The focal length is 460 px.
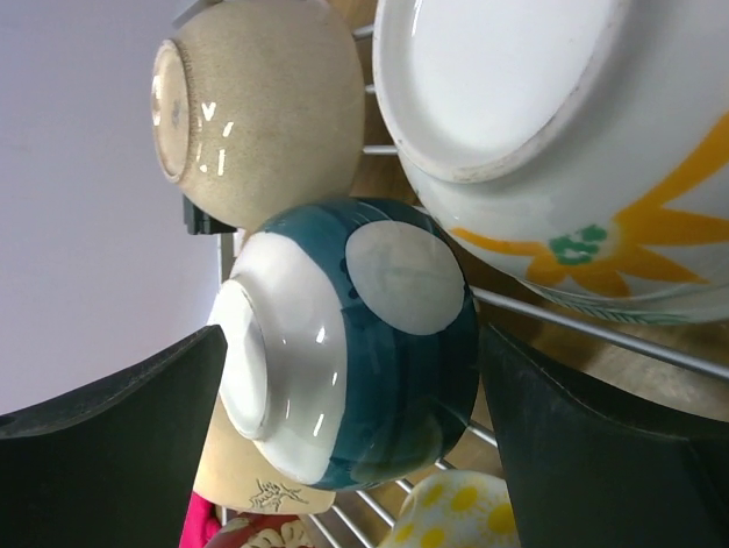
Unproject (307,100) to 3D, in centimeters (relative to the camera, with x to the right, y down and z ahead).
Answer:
(-2.2, -6.7, 17.8)

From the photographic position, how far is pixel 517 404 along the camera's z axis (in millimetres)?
108

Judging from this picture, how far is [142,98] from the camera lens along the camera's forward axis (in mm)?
334

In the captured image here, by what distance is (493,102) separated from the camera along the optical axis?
0.07 metres

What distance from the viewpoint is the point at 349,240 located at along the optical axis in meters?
0.14

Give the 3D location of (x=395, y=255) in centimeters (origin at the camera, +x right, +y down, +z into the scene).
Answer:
(1.0, -0.6, 14.2)

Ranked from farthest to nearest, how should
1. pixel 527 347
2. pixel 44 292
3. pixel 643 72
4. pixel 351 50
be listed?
pixel 44 292
pixel 351 50
pixel 527 347
pixel 643 72

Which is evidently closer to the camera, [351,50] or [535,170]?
[535,170]

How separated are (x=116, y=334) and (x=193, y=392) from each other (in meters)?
0.46

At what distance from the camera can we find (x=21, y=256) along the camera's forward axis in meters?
0.39

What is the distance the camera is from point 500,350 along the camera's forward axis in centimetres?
12.3

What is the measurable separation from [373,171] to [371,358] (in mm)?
150

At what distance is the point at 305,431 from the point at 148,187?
13.02 inches

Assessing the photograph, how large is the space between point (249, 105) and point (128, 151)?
23.7 centimetres

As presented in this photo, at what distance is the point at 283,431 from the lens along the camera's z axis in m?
0.14

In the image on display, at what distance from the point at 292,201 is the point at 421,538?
136mm

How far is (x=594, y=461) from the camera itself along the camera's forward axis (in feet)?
0.23

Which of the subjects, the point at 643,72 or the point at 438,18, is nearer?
the point at 643,72

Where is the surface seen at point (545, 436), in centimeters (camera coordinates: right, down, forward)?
(3.6, 3.3, 9.1)

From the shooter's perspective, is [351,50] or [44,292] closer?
[351,50]

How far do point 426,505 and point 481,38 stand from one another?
14.7 centimetres

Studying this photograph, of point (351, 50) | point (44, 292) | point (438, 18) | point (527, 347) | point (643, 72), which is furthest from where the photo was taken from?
point (44, 292)

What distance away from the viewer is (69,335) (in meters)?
0.48
